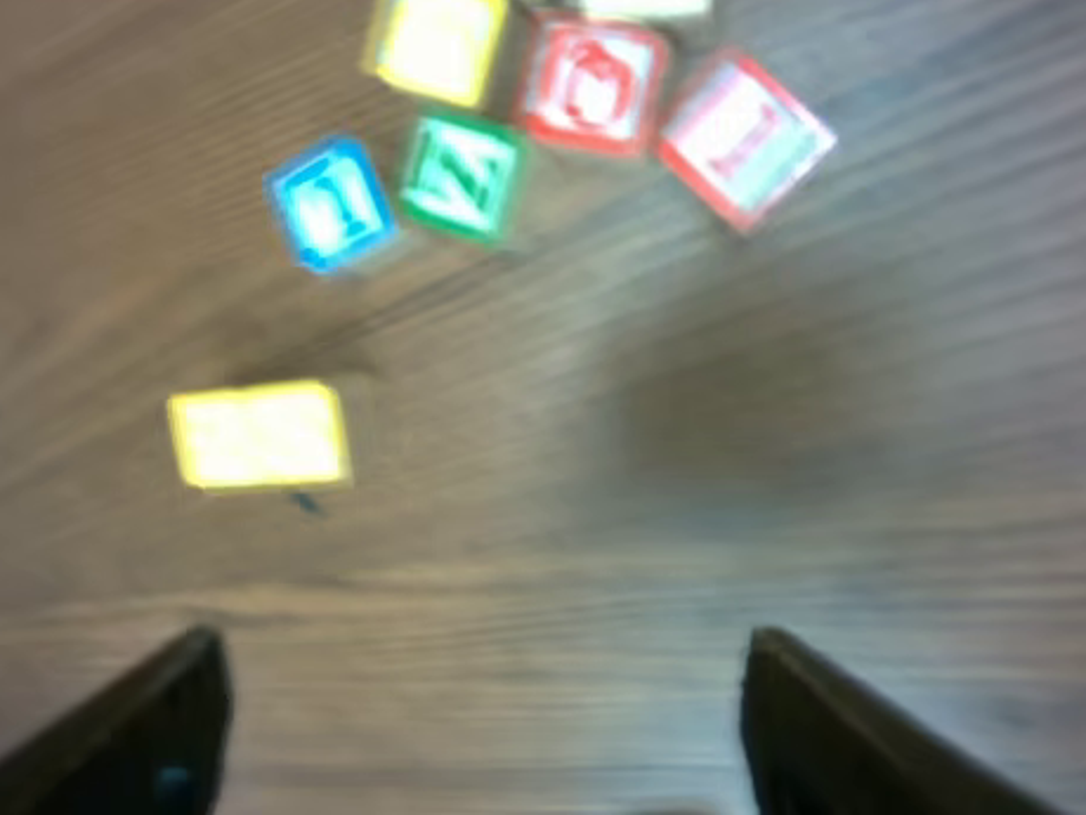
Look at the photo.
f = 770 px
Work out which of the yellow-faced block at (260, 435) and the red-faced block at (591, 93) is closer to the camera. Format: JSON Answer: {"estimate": "red-faced block"}
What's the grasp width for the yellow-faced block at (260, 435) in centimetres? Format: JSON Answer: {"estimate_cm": 3.0}
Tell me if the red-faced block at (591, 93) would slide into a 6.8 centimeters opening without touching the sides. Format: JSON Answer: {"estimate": true}
